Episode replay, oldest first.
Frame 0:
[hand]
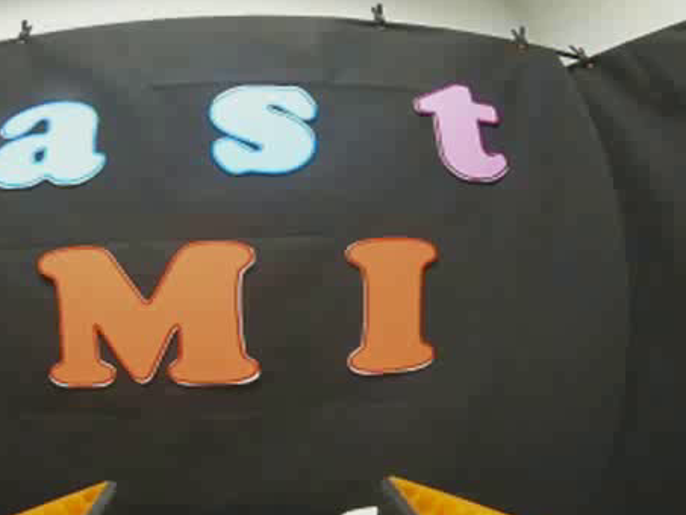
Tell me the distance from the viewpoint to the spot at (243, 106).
It's 103.1 centimetres away.

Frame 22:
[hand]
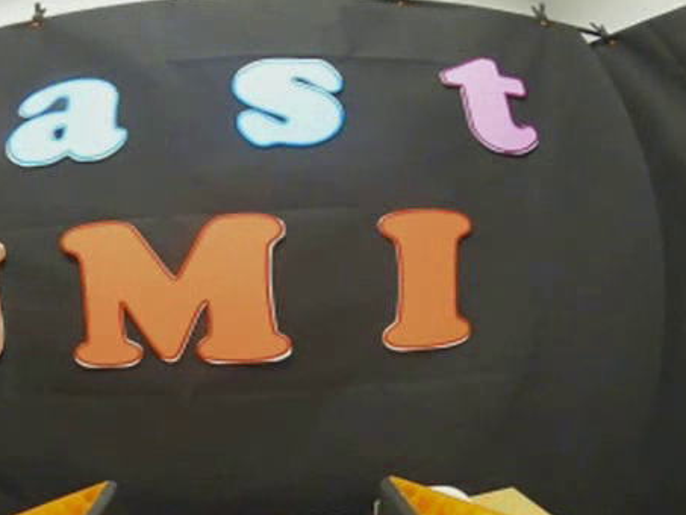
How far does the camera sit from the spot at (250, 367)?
Around 92.1 centimetres.

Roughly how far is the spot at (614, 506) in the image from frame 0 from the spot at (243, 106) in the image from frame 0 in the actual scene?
It comes to 153.7 centimetres.

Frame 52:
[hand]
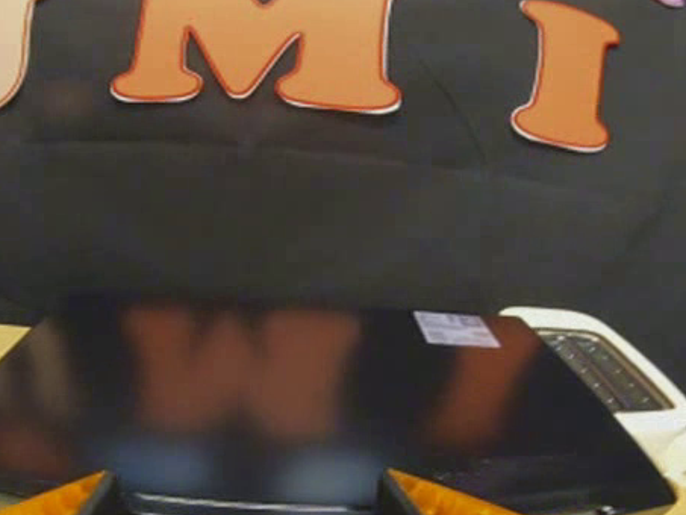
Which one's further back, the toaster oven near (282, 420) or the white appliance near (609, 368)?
The white appliance is deeper.

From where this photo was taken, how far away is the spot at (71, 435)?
18.7 centimetres, roughly.

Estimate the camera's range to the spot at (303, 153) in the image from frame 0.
I'd say 104.0 centimetres.

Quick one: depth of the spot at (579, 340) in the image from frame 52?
It's 52.4 centimetres away.

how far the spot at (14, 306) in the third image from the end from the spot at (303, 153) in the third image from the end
I get 71.5 centimetres.

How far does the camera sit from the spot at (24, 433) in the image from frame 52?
That's 18.0 centimetres.

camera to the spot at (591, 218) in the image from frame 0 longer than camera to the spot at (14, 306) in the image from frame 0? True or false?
true

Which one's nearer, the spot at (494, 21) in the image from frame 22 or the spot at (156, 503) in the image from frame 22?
Closer: the spot at (156, 503) in the image from frame 22

